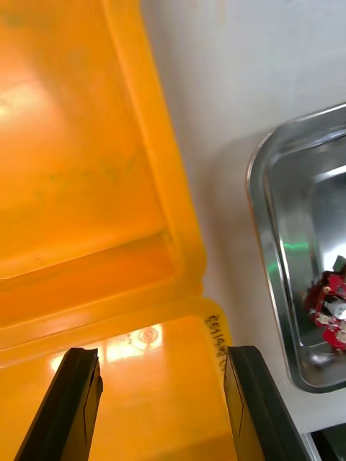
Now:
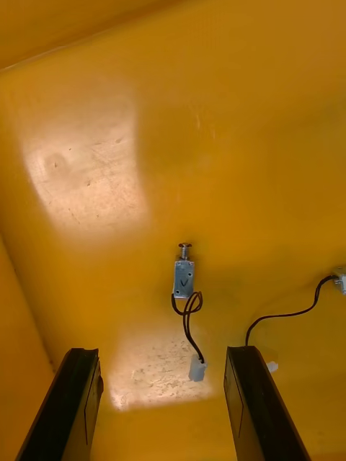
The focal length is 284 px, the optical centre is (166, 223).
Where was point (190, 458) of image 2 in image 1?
out of view
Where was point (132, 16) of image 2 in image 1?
out of view
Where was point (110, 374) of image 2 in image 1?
out of view
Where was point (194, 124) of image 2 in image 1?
out of view
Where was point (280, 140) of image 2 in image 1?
out of view
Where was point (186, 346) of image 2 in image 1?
out of view
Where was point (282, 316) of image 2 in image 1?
out of view
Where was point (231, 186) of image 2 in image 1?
out of view
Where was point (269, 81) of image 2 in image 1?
out of view
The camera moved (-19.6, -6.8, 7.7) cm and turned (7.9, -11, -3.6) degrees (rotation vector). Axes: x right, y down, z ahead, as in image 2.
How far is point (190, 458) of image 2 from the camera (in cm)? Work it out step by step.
Same point in image 1: out of view, so can't triangulate
Depth by eye ≈ 18.6 cm
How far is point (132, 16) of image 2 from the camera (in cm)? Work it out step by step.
Same point in image 1: out of view, so can't triangulate
Depth by eye ≈ 13.5 cm
